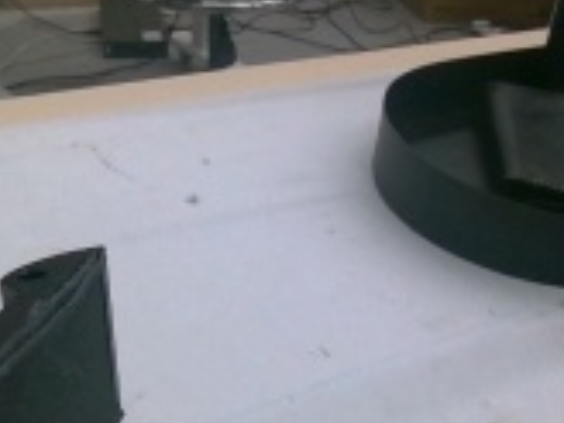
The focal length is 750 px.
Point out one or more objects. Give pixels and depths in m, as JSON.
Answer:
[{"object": "black oval tray", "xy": [483, 218], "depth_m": 0.270}]

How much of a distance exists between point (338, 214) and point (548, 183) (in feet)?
0.290

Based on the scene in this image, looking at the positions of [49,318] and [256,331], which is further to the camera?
[256,331]

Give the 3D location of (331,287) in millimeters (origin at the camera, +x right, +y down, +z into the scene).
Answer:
(18, 27, 262)

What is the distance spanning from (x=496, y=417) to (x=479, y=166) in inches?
6.40

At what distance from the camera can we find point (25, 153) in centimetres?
33.1

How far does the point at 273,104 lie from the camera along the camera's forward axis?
0.397 m

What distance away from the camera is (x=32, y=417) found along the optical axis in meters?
0.077

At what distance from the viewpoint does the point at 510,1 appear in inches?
101.70

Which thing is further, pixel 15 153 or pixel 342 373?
pixel 15 153

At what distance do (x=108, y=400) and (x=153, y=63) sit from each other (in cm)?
200.8

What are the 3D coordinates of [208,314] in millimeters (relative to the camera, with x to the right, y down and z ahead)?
(-24, 34, 244)

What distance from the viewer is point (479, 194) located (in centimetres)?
26.7

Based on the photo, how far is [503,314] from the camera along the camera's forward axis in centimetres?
25.4

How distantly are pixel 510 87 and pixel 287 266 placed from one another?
0.178 meters

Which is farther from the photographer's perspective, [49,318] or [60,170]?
[60,170]

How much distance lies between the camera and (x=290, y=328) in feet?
0.789

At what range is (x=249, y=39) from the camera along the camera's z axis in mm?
2368
